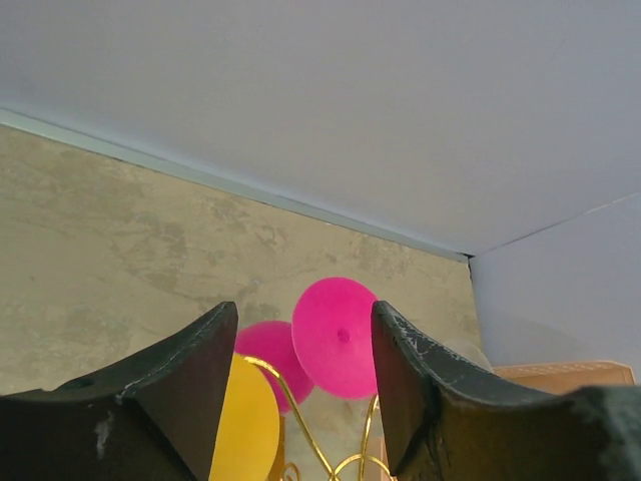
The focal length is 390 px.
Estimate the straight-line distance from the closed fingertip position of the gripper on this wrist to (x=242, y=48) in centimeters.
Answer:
38.2

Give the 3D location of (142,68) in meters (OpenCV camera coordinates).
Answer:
(-0.215, -0.206, 0.453)

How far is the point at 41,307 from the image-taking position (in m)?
0.44

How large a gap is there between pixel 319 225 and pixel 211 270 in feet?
0.75

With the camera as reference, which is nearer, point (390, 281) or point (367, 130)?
point (367, 130)

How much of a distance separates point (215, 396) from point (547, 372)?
73.9 centimetres

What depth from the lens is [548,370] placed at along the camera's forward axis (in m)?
0.68

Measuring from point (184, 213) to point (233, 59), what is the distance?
23.6 centimetres

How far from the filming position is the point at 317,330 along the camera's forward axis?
0.23 metres

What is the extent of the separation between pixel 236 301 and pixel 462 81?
0.42 metres

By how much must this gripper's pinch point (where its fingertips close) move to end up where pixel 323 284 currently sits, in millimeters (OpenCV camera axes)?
(7, 0, 96)

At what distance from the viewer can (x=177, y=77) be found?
0.47 metres

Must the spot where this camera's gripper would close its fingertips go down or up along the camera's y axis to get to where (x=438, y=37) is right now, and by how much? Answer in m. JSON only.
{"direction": "up", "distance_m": 0.250}

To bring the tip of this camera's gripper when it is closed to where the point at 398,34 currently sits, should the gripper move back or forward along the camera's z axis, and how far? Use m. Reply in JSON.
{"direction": "forward", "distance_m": 0.270}

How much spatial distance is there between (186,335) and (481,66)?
1.562ft

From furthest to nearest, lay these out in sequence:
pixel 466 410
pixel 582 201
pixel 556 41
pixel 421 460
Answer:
pixel 582 201
pixel 556 41
pixel 421 460
pixel 466 410

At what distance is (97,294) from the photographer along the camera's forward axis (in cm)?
47.4

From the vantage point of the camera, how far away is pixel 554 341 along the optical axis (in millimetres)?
786

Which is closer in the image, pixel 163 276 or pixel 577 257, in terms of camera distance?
pixel 163 276

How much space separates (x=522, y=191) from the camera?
0.71 meters

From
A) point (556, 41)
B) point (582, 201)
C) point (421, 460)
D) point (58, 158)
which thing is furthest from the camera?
point (582, 201)

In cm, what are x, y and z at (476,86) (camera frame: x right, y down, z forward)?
(18.9, -19.7, 48.5)

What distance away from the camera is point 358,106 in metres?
0.52

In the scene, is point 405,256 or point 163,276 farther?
point 405,256

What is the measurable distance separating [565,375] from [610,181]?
350 mm

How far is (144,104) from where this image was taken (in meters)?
0.50

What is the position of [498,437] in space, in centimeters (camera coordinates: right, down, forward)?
(2.2, 2.5, 4.9)
